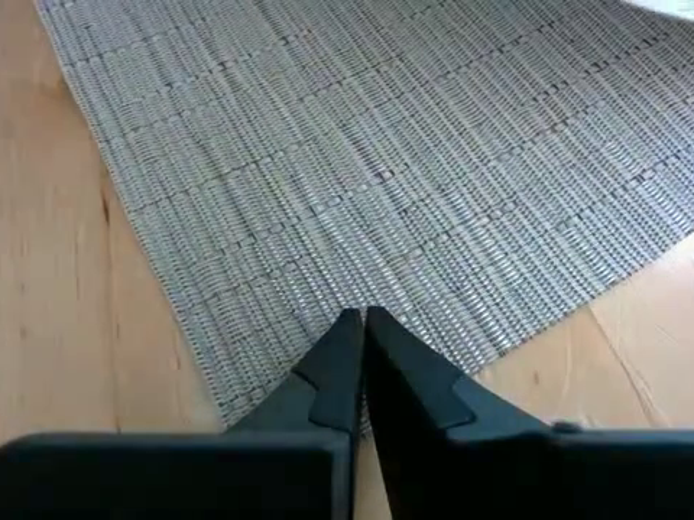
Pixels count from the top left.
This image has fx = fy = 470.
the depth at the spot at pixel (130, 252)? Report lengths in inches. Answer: 4.7 inches
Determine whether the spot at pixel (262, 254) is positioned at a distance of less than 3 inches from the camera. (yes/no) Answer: no
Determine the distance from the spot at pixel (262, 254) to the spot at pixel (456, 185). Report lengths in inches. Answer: 2.1 inches
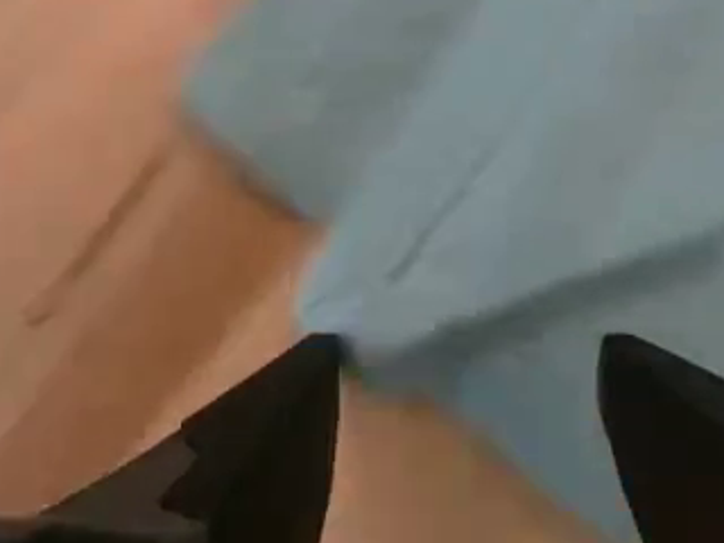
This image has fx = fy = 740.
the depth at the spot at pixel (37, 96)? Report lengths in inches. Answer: 4.5 inches
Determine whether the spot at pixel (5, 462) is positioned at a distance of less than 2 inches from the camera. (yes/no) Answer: no
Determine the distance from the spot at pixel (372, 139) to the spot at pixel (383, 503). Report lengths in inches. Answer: 2.5 inches
